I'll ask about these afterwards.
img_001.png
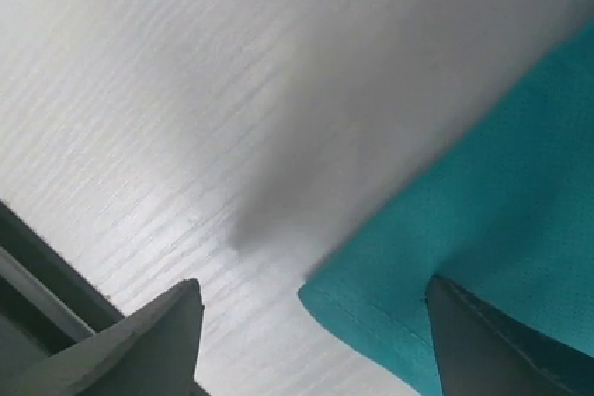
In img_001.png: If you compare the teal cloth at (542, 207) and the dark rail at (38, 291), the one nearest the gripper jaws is the teal cloth.
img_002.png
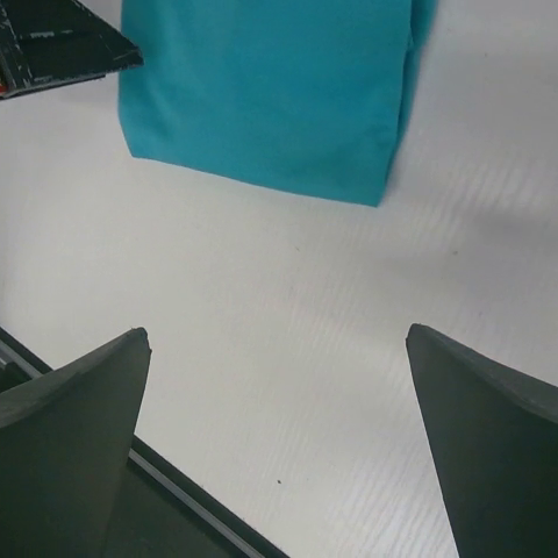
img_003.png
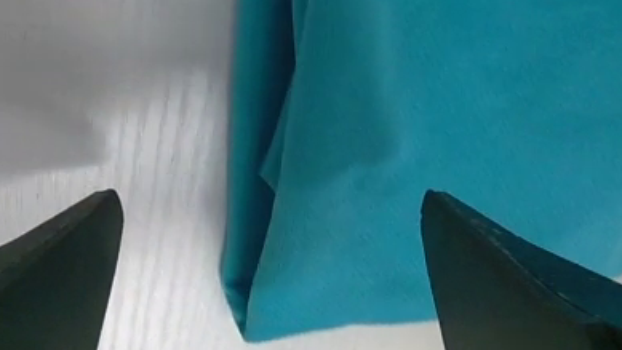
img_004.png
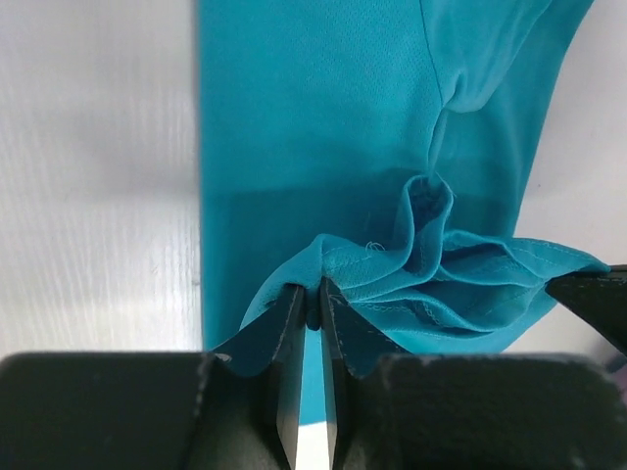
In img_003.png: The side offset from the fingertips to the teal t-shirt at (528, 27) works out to 0.076m to the right.
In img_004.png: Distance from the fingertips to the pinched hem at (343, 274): 0.014m.
